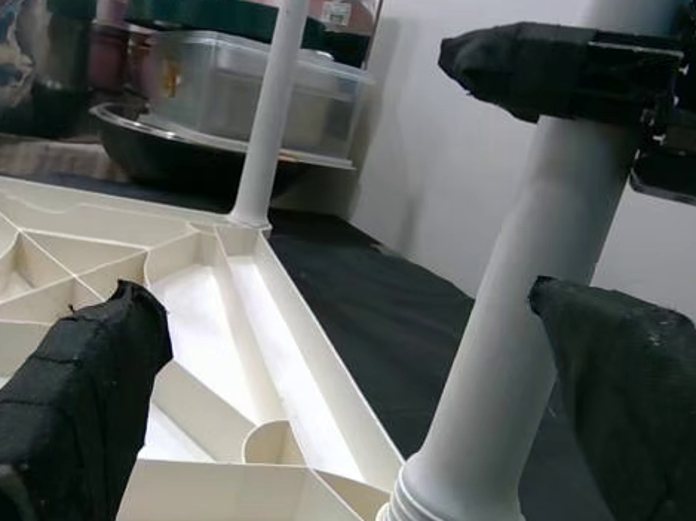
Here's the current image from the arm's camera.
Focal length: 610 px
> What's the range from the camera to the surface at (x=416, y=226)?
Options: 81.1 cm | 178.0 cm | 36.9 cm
81.1 cm
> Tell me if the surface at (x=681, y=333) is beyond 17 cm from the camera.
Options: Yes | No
No
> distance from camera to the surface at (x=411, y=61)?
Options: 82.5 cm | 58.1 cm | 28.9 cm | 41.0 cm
82.5 cm
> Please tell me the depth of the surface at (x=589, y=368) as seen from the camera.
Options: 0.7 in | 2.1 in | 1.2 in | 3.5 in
3.5 in
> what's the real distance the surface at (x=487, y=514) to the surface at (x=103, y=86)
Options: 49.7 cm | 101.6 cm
101.6 cm
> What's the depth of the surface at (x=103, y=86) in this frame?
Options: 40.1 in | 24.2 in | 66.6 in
40.1 in
